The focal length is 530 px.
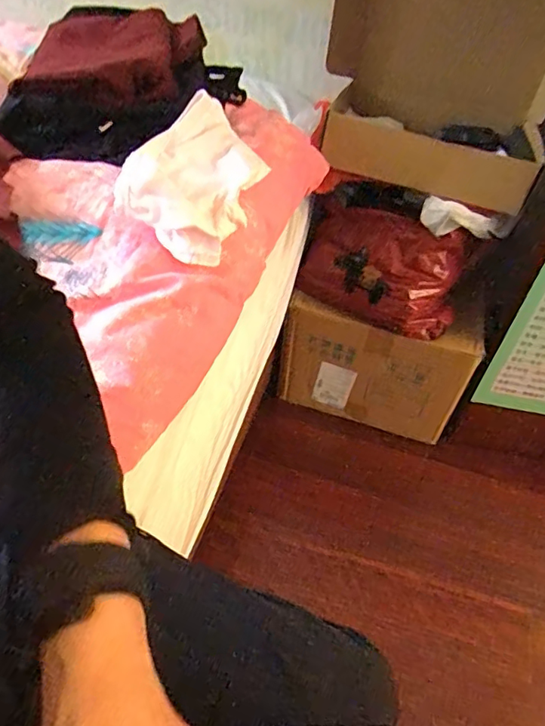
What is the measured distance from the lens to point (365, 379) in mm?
1116

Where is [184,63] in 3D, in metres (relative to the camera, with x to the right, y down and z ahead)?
(-0.110, -0.374, 0.667)

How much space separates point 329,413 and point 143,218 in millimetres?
771

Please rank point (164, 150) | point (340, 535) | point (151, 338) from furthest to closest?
point (340, 535)
point (164, 150)
point (151, 338)

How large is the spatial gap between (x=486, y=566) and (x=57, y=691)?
3.145ft

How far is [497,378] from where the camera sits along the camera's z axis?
1.03 metres

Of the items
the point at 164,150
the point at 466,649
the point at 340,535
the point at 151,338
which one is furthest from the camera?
the point at 340,535

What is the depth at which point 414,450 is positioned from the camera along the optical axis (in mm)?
1161

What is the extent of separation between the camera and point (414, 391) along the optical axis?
3.579 ft

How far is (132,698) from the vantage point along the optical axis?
0.747ft

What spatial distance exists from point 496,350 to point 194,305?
2.158 feet

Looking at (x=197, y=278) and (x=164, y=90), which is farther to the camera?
(x=164, y=90)

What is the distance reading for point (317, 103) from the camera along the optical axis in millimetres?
1040

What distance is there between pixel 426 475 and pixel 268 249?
0.67 metres

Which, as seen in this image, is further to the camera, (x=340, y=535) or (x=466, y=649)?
(x=340, y=535)

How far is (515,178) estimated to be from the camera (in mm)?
777

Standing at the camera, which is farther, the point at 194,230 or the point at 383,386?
the point at 383,386

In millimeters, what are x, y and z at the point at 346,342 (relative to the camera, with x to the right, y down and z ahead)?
(147, -41, 1061)

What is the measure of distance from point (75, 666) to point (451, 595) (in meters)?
0.91

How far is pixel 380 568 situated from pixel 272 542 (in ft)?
0.69

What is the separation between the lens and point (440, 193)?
0.86 metres

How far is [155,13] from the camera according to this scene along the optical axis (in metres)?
0.71

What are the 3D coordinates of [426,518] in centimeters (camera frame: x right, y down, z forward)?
(30.9, 31.2, 106.8)
